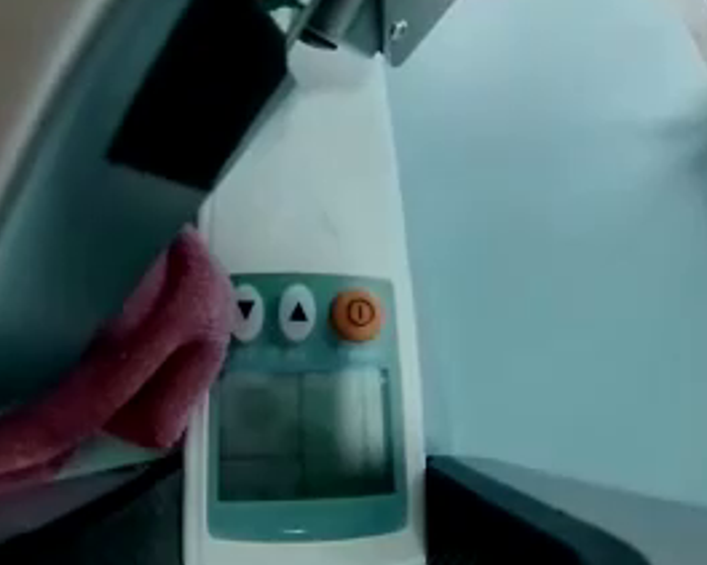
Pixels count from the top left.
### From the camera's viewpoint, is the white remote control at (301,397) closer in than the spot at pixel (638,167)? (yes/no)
yes

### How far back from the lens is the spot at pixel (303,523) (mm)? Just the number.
82

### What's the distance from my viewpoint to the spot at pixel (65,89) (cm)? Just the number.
4.0

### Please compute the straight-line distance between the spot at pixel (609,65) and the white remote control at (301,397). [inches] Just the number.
9.2

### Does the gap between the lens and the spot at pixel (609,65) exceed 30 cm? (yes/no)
no

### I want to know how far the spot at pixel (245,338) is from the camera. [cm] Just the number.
8.9

